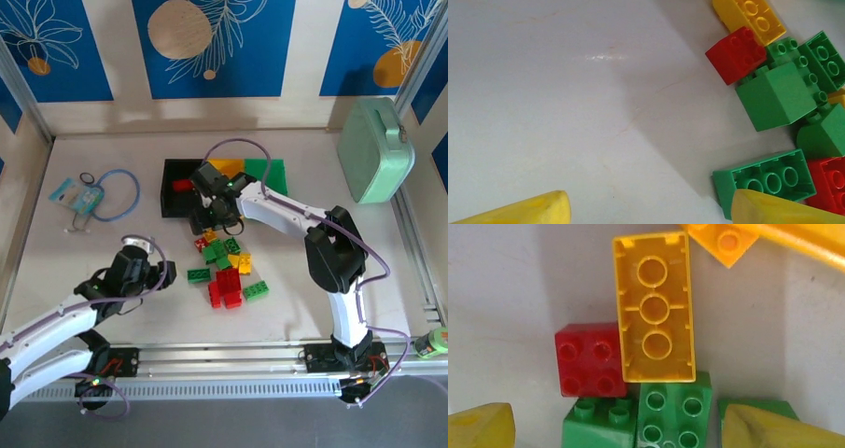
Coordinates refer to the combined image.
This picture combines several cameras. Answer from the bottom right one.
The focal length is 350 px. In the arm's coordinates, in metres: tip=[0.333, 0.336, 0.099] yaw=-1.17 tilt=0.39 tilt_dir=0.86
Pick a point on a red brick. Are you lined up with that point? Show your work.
Red brick: at (589, 360)
Where the gripper would land: (643, 356)
Gap right in the picture ≈ -0.024 m
Gap up in the picture ≈ -0.003 m
Picture right, in the arm's axes = (cos(yaw), sin(yaw)) = (cos(-1.17), sin(-1.17)) = (0.390, -0.921)
Picture up, in the arm's axes = (-sin(yaw), cos(yaw)) = (0.921, 0.390)
Move = gap right × picture right + gap up × picture up = -0.024 × (0.390, -0.921) + (-0.003) × (0.921, 0.390) = (-0.012, 0.021) m
Goal = tip + move = (0.333, 0.336) + (-0.012, 0.021) = (0.321, 0.357) m
Distance to move = √((-0.012)² + 0.021²) = 0.024 m
Lined up (within 0.02 m)? 0.024 ≥ 0.02, so no
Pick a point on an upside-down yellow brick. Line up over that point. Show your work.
Upside-down yellow brick: at (654, 305)
Where the gripper would land: (643, 356)
Gap right in the picture ≈ 0.005 m
Gap up in the picture ≈ 0.023 m
Picture right, in the arm's axes = (cos(yaw), sin(yaw)) = (cos(-1.17), sin(-1.17)) = (0.390, -0.921)
Picture up, in the arm's axes = (-sin(yaw), cos(yaw)) = (0.921, 0.390)
Move = gap right × picture right + gap up × picture up = 0.005 × (0.390, -0.921) + 0.023 × (0.921, 0.390) = (0.023, 0.004) m
Goal = tip + move = (0.333, 0.336) + (0.023, 0.004) = (0.356, 0.340) m
Distance to move = √(0.023² + 0.004²) = 0.023 m
Lined up before moving (within 0.02 m)? 0.023 ≥ 0.02, so no
